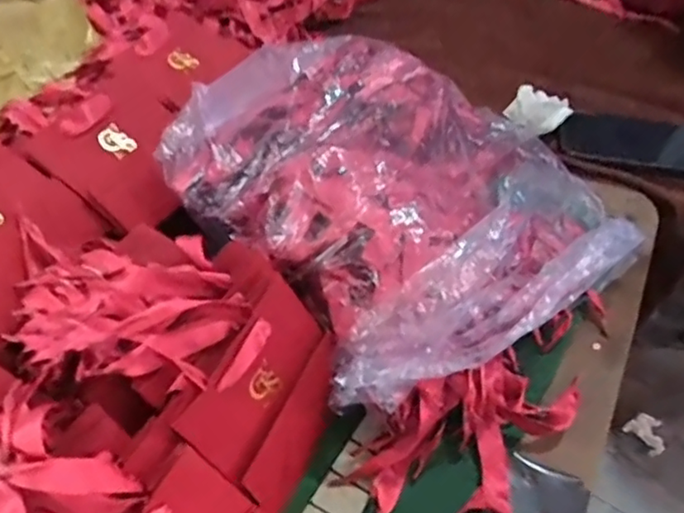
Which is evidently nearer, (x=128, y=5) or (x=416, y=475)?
(x=416, y=475)

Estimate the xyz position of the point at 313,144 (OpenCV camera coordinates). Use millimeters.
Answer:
(-24, -93, 534)

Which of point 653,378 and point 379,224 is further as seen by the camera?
point 653,378

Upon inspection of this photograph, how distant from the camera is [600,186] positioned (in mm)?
683

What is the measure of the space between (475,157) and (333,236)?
0.23m

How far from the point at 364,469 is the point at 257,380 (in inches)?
4.75

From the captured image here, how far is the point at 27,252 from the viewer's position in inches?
21.95

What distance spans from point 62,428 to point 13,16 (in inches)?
29.56

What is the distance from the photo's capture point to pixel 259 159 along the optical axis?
553 mm

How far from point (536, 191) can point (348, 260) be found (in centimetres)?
25.1

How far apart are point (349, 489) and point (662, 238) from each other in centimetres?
48.3

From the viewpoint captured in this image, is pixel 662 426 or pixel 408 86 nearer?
pixel 408 86

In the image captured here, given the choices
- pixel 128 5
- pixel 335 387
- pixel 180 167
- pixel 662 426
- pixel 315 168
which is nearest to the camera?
pixel 335 387

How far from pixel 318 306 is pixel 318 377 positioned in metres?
0.06

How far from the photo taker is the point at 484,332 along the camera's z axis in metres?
0.49

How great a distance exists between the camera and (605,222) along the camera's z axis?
61.2cm

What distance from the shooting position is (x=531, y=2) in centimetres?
114.2

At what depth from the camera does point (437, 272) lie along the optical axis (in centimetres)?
49.1

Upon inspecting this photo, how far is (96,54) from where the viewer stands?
74.5cm

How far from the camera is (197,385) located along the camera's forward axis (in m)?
0.43

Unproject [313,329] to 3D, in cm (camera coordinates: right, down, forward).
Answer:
(-2.3, 5.9, 50.7)

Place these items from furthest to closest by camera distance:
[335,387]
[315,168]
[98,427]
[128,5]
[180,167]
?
[128,5] > [180,167] > [315,168] > [335,387] > [98,427]

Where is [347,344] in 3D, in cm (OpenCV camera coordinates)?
(0.5, 7.1, 51.2)
